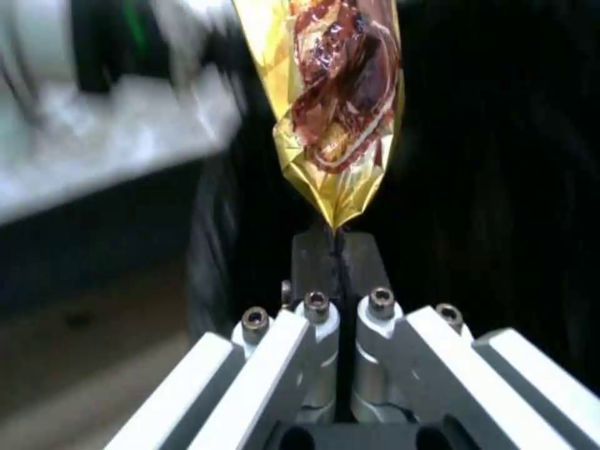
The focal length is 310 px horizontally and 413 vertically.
> Tell me the distance from the viewpoint to pixel (90, 426).
[a] 52.7 centimetres
[b] 34.5 centimetres
a
